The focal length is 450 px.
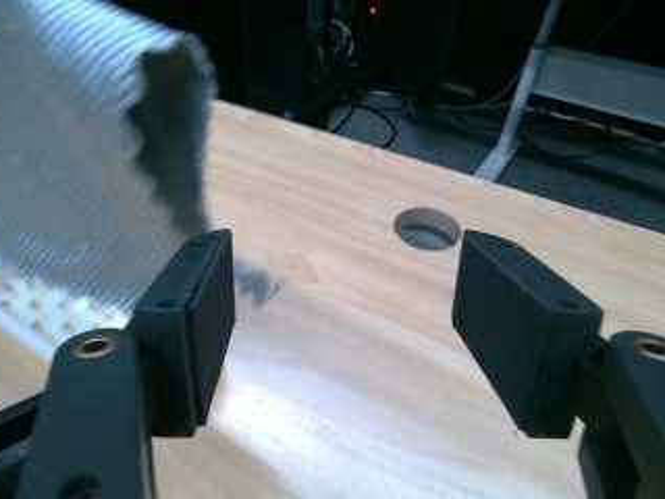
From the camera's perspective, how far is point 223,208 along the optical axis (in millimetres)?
354

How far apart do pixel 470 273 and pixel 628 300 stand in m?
0.26

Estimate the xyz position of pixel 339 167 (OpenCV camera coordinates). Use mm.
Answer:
(6, -72, 401)

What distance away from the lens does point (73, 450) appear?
0.159ft

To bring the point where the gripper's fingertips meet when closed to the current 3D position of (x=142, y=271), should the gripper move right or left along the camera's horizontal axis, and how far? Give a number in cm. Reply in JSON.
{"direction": "left", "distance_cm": 7.7}

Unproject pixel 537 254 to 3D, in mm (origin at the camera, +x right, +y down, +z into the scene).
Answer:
(144, 4, 326)

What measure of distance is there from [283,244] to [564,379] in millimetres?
263

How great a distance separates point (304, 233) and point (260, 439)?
0.16m

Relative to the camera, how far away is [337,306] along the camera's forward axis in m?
0.28

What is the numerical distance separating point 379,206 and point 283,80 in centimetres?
132.5

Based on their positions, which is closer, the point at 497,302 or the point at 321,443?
the point at 497,302

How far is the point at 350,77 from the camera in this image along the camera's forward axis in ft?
5.88

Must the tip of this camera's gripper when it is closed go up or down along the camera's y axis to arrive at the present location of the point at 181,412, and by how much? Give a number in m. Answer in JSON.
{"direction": "down", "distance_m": 0.021}

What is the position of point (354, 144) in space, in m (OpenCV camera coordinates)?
(0.020, -0.099, 0.430)

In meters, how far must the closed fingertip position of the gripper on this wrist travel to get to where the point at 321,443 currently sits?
0.14

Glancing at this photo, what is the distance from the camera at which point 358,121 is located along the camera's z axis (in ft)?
5.79

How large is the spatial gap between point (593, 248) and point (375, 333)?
0.593 feet

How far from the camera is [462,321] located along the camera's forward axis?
0.10 meters

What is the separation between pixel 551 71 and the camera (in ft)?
4.53

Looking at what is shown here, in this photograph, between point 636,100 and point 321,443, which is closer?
point 321,443

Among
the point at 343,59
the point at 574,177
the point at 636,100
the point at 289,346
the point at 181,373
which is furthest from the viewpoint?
the point at 343,59

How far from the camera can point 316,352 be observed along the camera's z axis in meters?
0.26

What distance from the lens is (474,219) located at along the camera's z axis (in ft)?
1.16

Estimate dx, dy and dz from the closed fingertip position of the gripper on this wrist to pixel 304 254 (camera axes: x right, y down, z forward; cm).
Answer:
(-2.3, -0.3, 20.6)

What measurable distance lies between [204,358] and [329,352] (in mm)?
189

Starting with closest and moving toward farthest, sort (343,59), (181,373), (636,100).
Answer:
1. (181,373)
2. (636,100)
3. (343,59)
